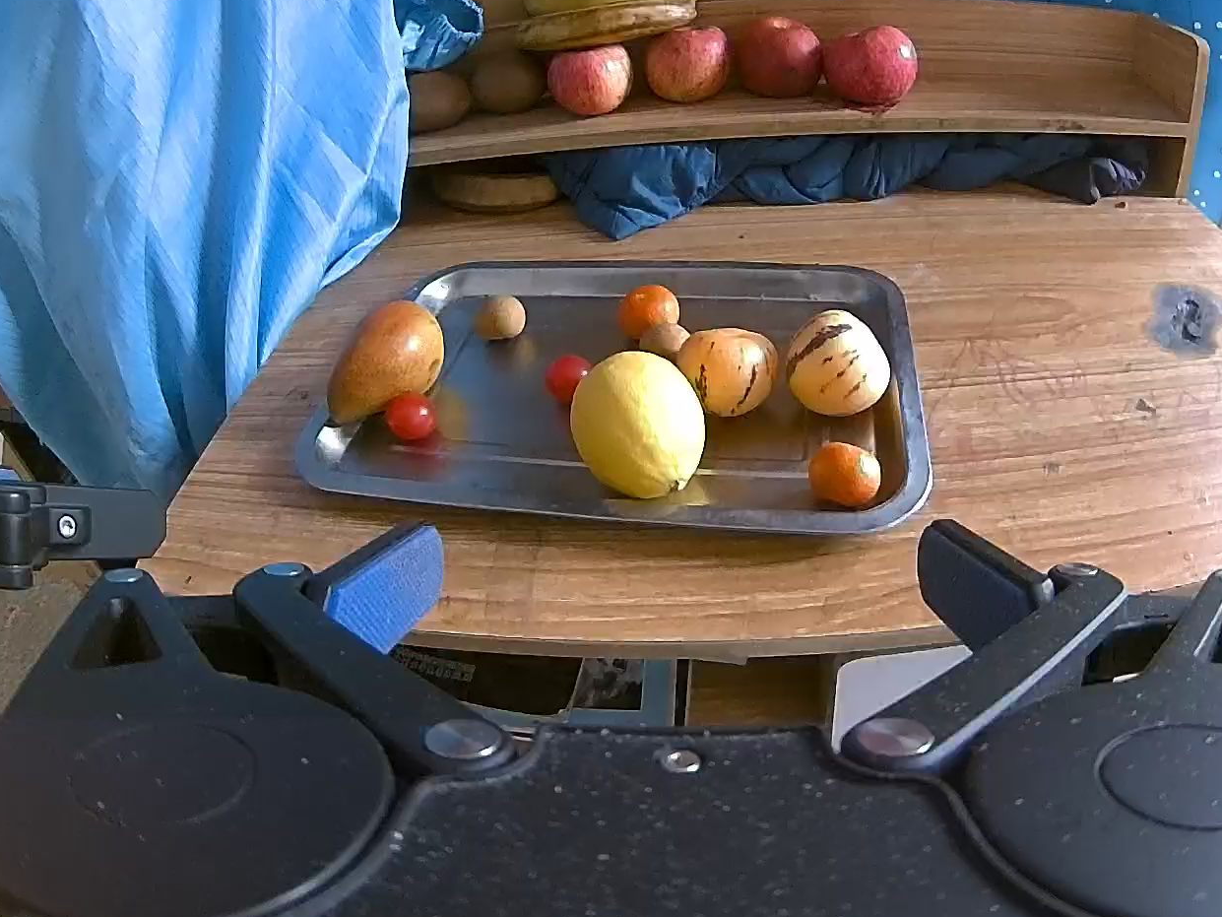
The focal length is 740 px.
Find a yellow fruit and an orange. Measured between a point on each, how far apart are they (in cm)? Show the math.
Yellow fruit: pixel (635, 419), depth: about 29.5 cm
Orange: pixel (844, 477), depth: about 29.1 cm
Gap across the image: about 8.8 cm
Depth gap = 29.5 - 29.1 = 0.4 cm
Distance = sqrt(gap across the image^2 + depth gap^2) = sqrt(8.8^2 + 0.4^2) = 8.8 cm
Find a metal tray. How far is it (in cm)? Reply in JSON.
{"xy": [499, 450], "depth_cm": 35.1}
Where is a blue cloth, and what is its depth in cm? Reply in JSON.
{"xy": [149, 49], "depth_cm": 32.1}
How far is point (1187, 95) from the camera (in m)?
0.47
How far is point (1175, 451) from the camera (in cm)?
30.0
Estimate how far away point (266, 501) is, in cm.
32.8
